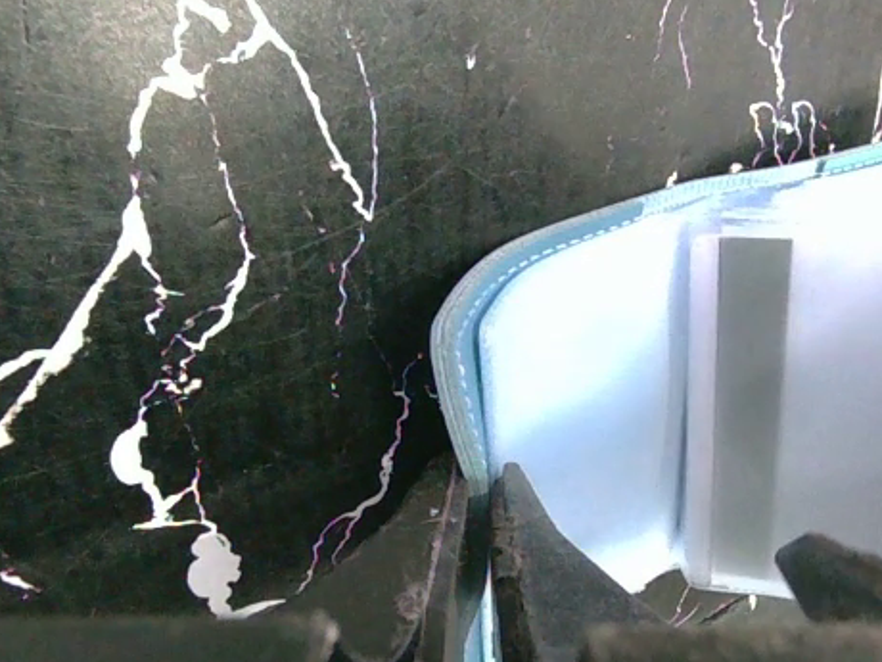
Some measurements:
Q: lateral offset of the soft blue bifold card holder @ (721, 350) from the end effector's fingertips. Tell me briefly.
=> Looks like 4.9 centimeters right.
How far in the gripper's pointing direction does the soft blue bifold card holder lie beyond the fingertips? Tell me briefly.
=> Around 2.8 centimeters forward.
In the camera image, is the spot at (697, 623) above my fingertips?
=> No.
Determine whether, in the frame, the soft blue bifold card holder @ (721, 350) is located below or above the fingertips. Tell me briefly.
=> The soft blue bifold card holder @ (721, 350) appears above the fingertips in the frame.
